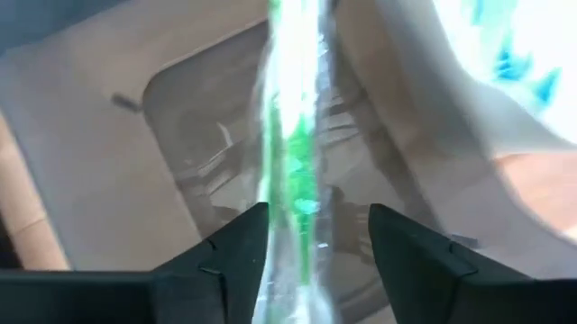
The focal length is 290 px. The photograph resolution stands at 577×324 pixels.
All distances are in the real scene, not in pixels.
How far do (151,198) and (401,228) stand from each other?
13.6 cm

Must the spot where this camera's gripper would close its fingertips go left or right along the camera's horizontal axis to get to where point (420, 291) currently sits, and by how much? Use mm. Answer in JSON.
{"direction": "right", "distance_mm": 22}

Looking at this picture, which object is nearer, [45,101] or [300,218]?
[300,218]

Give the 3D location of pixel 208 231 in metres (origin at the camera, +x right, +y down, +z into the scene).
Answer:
(-0.046, 0.037, 0.162)

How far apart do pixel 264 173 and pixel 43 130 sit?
13.8 cm

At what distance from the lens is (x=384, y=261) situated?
0.09 metres

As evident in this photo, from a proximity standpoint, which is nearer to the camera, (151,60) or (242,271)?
(242,271)

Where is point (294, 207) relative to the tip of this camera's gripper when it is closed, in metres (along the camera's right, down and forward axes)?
(-0.009, -0.002, 0.011)

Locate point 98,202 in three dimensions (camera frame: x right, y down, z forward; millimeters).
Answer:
(-108, 21, 162)

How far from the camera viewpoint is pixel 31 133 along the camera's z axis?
16.6cm

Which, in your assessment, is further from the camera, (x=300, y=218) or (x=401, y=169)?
(x=401, y=169)

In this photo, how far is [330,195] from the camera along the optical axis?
6.48 inches

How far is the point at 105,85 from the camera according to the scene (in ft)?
0.55

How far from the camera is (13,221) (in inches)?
6.35

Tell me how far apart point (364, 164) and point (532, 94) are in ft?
0.29

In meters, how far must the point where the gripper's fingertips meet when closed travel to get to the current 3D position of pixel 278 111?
0.05

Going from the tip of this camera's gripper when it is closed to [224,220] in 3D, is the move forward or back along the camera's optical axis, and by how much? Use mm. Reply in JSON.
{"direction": "forward", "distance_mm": 53}

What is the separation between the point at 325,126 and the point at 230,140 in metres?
0.06

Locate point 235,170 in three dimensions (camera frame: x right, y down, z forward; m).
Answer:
(-0.031, 0.003, 0.165)

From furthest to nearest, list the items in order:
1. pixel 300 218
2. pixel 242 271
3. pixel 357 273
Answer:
pixel 357 273, pixel 300 218, pixel 242 271

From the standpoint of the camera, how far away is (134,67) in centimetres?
17.0

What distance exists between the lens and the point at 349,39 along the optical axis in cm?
17.3

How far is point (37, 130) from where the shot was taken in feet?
0.54

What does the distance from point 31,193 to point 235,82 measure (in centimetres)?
13.2

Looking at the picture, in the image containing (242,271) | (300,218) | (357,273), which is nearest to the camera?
(242,271)

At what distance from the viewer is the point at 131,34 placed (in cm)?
17.2

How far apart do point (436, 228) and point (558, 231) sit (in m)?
0.07
